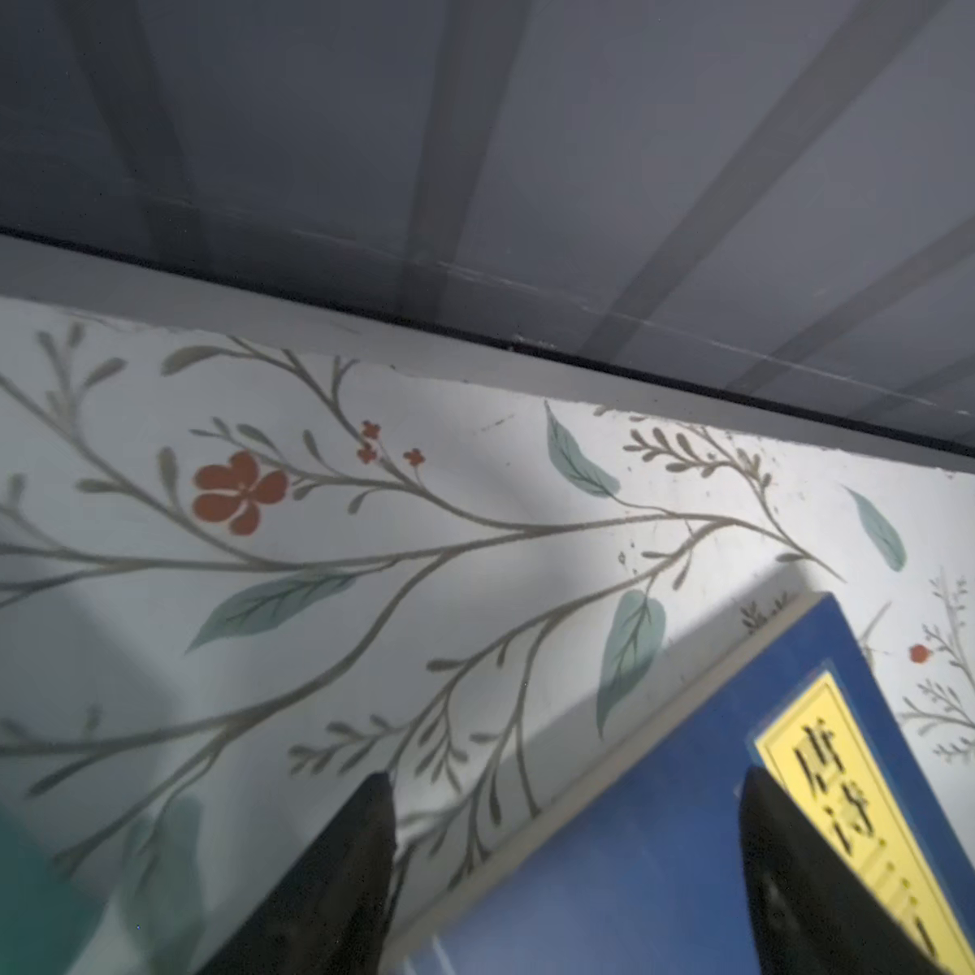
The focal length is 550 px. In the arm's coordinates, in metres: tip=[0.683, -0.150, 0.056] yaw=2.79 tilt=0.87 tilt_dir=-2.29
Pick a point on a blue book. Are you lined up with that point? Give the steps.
Blue book: pixel (626, 895)
Where the gripper would land if it went straight down: (516, 774)
Error right in the image: about 0.021 m
Error up in the image: about -0.021 m
Image right, in the arm's axes = (cos(yaw), sin(yaw)) = (cos(2.79), sin(2.79)) = (-0.939, 0.344)
Image up, in the arm's axes = (-sin(yaw), cos(yaw)) = (-0.344, -0.939)
Move = error right * image right + error up * image up = 0.021 * (-0.939, 0.344) + (-0.021) * (-0.344, -0.939) = (-0.012, 0.027) m
Target = tip + move = (0.683, -0.150) + (-0.012, 0.027) = (0.671, -0.123) m
Length of the move = sqrt((-0.012)^2 + 0.027^2) = 0.030 m
Lined up (within 0.02 m)? 0.030 >= 0.02, so no
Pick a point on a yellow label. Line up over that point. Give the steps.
Yellow label: pixel (816, 753)
Where the gripper would land if it went straight down: (516, 774)
Error right in the image: about 0.074 m
Error up in the image: about 0.002 m
Image right, in the arm's axes = (cos(yaw), sin(yaw)) = (cos(2.79), sin(2.79)) = (-0.939, 0.344)
Image up, in the arm's axes = (-sin(yaw), cos(yaw)) = (-0.344, -0.939)
Move = error right * image right + error up * image up = 0.074 * (-0.939, 0.344) + 0.002 * (-0.344, -0.939) = (-0.070, 0.024) m
Target = tip + move = (0.683, -0.150) + (-0.070, 0.024) = (0.613, -0.126) m
Length of the move = sqrt((-0.070)^2 + 0.024^2) = 0.074 m
Lined up already (within 0.02 m)? 0.074 >= 0.02, so no
